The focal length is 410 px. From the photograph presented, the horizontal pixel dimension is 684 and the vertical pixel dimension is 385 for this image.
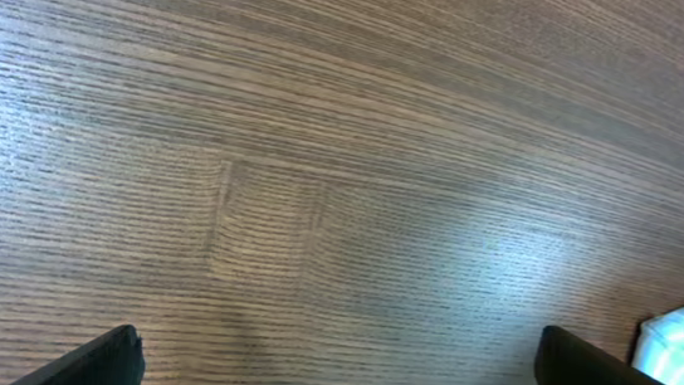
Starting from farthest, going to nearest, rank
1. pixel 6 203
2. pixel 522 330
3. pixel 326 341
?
pixel 522 330, pixel 326 341, pixel 6 203

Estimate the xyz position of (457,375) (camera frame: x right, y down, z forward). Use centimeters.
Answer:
(5.2, 8.3, 18.2)

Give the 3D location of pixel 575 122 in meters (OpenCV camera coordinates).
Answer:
(0.115, -0.034, 0.201)

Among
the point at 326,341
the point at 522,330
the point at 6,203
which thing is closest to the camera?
the point at 6,203

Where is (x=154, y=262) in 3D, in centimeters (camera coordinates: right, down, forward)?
(-6.5, 2.4, 14.1)

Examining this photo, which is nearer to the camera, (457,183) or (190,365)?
(190,365)

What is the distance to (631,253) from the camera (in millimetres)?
216

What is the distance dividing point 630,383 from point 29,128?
0.168 metres

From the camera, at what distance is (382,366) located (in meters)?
0.170

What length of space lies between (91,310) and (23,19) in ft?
0.313

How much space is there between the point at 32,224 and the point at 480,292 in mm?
176

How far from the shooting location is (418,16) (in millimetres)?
173

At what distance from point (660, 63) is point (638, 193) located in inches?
2.81

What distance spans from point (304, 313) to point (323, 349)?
0.017 meters

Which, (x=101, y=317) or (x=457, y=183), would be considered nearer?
(x=101, y=317)

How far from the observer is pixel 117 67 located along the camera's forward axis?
0.137 meters

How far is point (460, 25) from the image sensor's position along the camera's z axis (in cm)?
17.9

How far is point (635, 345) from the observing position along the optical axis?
0.219 m

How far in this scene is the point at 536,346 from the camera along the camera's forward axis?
0.196m

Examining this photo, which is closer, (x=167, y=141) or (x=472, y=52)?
(x=167, y=141)

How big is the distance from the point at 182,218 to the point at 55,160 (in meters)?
0.043

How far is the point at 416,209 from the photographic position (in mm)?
174

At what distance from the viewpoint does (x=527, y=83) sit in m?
0.191
